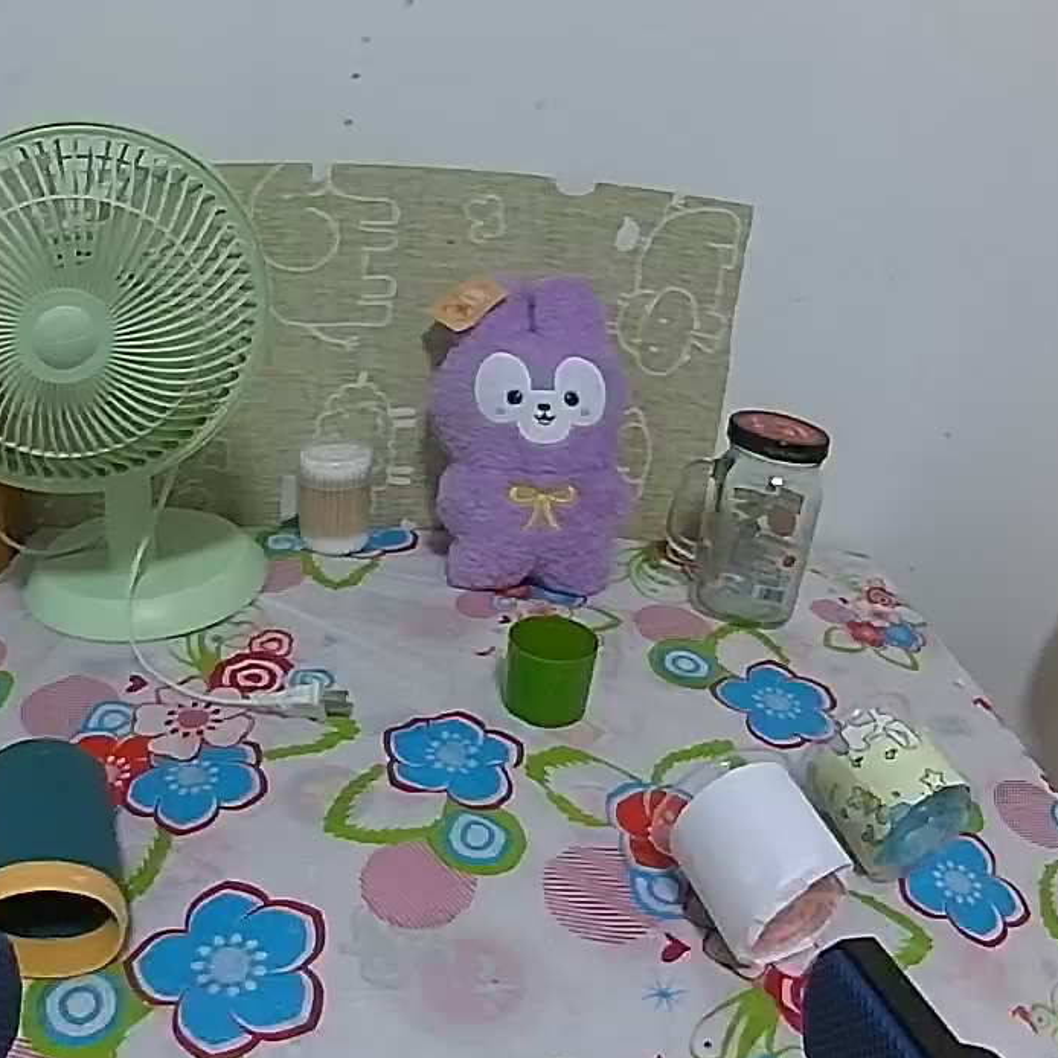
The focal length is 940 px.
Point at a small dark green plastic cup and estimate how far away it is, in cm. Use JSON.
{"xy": [548, 671], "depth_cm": 51.5}
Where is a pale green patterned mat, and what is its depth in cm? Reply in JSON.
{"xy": [644, 267], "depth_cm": 64.8}
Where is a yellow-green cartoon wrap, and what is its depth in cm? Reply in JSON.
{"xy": [888, 804], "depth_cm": 40.8}
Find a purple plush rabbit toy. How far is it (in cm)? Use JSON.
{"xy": [529, 435], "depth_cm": 61.9}
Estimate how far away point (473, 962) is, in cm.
39.1
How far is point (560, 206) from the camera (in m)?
0.622
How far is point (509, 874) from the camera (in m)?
0.437
